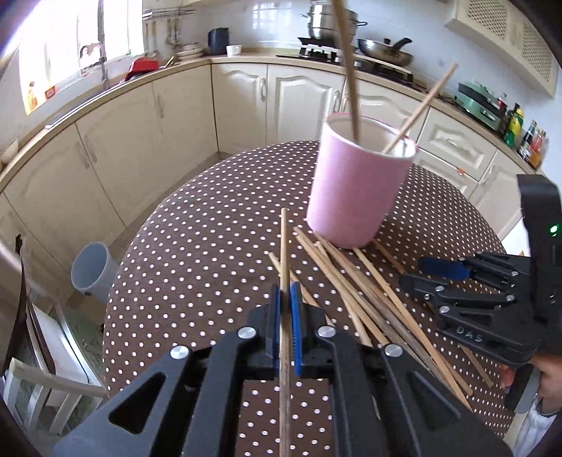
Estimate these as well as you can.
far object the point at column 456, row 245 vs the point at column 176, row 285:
the point at column 456, row 245
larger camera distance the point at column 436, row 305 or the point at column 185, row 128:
the point at column 185, row 128
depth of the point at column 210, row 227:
0.214 m
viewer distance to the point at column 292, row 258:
0.197 m
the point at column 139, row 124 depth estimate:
0.785 m
